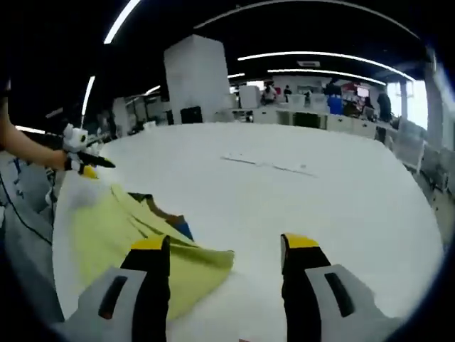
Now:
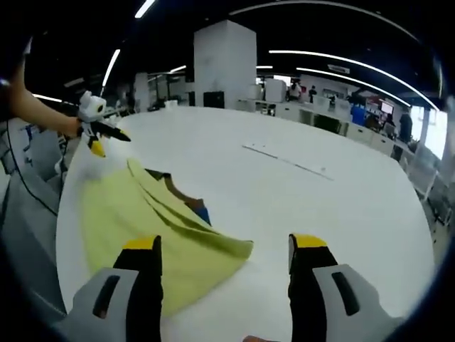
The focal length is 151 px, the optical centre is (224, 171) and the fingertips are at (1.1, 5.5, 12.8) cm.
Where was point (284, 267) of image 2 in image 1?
[276, 269]
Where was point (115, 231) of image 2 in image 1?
[105, 253]
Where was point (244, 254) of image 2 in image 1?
[226, 264]
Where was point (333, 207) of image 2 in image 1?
[319, 204]
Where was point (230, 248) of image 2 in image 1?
[212, 259]
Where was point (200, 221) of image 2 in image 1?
[180, 236]
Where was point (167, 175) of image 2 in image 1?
[149, 196]
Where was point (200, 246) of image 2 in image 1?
[184, 260]
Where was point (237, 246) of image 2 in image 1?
[217, 256]
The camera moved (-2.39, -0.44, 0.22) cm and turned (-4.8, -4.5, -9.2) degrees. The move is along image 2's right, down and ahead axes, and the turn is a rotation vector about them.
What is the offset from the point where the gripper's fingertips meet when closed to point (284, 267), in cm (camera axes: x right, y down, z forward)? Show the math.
In image 1: (276, 269)
Lens distortion: too large to triangulate
Depth by eye: about 14.7 cm
Right of the camera: about 7.4 cm
Down from the camera: about 11.8 cm
Offset = (right, down, depth) - fingertips = (7.4, 11.8, 14.7) - (1.1, 5.5, 12.8) = (6.3, 6.3, 1.9) cm
If I closed now, would that point be between the fingertips? no
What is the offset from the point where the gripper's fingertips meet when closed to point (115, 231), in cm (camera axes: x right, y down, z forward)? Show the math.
In image 1: (105, 253)
Lens distortion: too large to triangulate
Depth by eye: about 18.2 cm
Right of the camera: about -17.6 cm
Down from the camera: about 9.7 cm
Offset = (right, down, depth) - fingertips = (-17.6, 9.7, 18.2) - (1.1, 5.5, 12.8) = (-18.7, 4.2, 5.4) cm
If I closed now, would that point be between the fingertips? no
